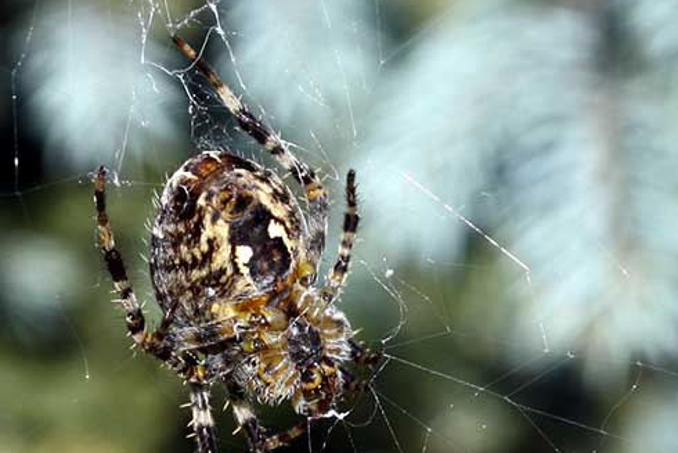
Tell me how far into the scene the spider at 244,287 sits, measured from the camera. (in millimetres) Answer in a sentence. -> The spider at 244,287 appears at a camera distance of 106 millimetres.
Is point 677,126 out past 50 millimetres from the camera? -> yes
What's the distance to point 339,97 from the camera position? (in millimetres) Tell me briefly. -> The camera sees point 339,97 at a depth of 100 millimetres.
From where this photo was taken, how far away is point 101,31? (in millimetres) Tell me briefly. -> The image puts point 101,31 at a depth of 106 millimetres.
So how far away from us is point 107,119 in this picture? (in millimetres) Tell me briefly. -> Point 107,119 has a depth from the camera of 104 millimetres.
